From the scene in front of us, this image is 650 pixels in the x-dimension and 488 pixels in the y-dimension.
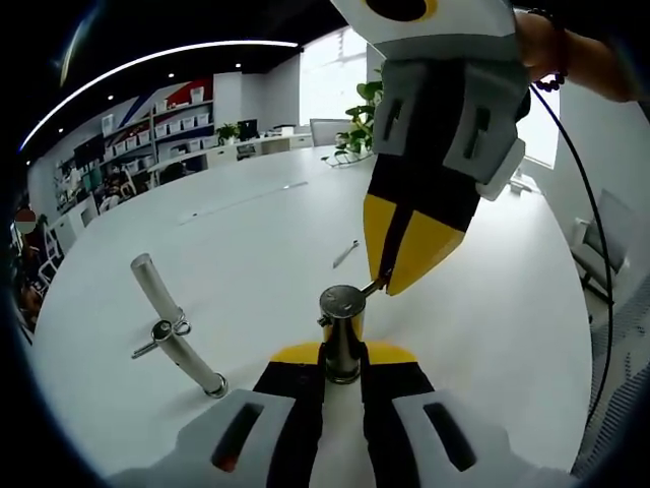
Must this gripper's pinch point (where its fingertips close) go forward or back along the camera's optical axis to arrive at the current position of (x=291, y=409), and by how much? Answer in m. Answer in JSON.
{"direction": "back", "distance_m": 0.063}

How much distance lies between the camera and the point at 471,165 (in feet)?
0.22

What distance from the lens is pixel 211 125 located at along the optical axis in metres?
3.75

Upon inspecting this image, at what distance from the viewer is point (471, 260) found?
8.59 inches

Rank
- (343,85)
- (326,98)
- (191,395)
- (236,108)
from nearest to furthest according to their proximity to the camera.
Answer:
(191,395), (343,85), (326,98), (236,108)

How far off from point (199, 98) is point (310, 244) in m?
5.46

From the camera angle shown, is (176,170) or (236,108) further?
(236,108)

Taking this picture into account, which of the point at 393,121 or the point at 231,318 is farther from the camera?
the point at 231,318

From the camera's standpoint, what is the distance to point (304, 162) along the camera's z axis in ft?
2.32

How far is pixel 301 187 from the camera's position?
1.429 feet

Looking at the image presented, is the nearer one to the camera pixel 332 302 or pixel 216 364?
pixel 332 302

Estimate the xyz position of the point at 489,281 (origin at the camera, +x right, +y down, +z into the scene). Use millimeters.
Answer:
(161, 36, 187)

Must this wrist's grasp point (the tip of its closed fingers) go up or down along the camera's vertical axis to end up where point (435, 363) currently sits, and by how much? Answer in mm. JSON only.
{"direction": "down", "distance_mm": 20}

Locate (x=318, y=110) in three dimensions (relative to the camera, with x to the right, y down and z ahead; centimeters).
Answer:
(-36.5, -252.1, 336.9)

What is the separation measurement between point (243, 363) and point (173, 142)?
17.508ft

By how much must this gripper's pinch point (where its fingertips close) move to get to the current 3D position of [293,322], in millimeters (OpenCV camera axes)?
(-38, -2, 37)

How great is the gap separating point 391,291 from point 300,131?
4.45 metres

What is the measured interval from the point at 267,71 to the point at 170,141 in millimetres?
3003

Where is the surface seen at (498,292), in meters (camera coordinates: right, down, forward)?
(0.162, 0.045, 0.171)

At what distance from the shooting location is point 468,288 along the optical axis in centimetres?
18.0

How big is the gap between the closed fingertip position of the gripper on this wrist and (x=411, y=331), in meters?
0.06

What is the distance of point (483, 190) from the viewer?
0.226 ft

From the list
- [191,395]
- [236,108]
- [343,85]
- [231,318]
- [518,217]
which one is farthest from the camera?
[236,108]

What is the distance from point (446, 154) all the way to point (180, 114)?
5.56m

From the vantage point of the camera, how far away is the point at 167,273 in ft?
0.63

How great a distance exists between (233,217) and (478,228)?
0.40m

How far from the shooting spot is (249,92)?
4030 mm
